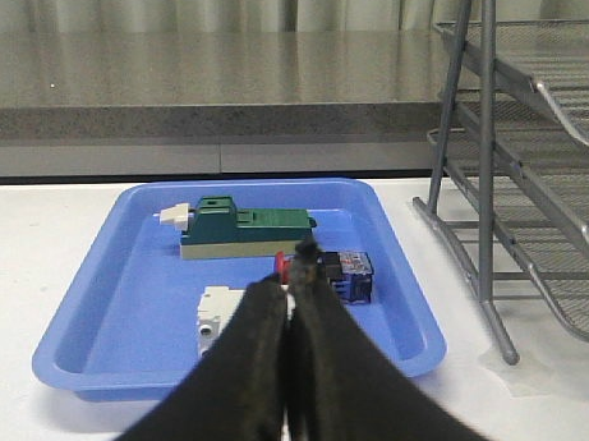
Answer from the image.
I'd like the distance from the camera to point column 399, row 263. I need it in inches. Depth: 19.9 inches.
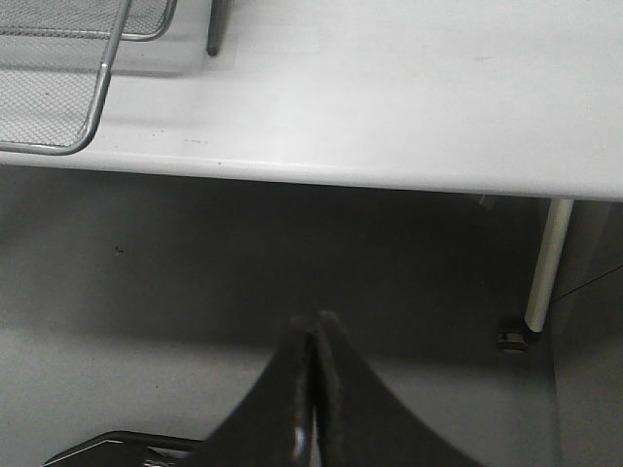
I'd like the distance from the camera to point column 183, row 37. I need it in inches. Depth: 17.9 inches.
